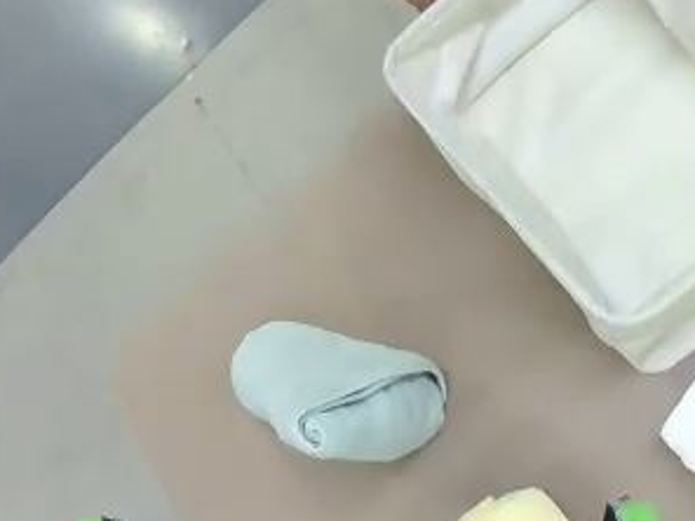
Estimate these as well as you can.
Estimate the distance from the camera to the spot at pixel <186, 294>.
It's about 78 centimeters away.
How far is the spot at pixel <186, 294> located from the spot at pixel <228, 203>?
~113 centimeters
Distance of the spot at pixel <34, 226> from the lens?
I'd estimate 218 centimeters.
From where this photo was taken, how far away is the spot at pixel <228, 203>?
Estimated at 189 centimeters.
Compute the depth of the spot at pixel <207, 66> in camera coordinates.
Close to 202 centimeters.
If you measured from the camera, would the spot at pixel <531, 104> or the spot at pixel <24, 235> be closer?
The spot at pixel <531, 104>.
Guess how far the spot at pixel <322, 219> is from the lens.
Roughly 74 centimeters from the viewpoint.
